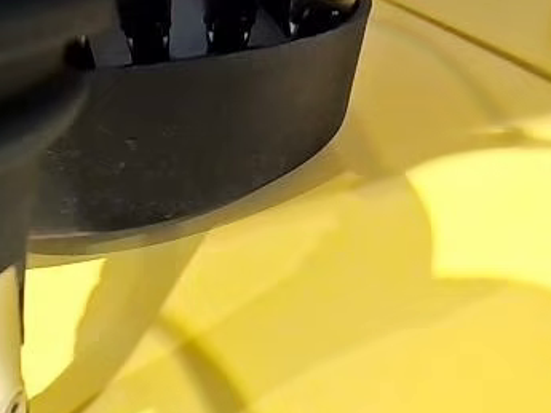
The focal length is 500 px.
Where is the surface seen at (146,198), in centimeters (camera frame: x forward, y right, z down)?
(12.9, -3.4, -0.2)

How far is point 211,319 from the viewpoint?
0.129 meters

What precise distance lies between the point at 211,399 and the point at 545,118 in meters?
0.141

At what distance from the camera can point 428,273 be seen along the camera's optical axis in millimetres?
142

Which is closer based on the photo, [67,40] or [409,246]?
[67,40]

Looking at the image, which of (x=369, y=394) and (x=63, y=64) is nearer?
(x=63, y=64)

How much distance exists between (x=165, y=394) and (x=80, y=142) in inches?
2.47

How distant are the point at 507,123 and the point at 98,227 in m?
0.137

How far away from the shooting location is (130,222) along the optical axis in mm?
133

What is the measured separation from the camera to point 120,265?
13.3 centimetres

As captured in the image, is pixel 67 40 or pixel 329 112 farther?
pixel 329 112

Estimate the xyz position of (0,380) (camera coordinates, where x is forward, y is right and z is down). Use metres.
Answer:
(0.079, -0.045, 0.028)

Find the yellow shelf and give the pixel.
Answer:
(484,375)

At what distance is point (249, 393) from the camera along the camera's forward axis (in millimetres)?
119

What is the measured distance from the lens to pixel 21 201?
0.067 meters

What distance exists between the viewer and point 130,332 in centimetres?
12.4

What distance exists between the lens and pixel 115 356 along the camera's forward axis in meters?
0.121

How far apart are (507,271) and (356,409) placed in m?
0.051
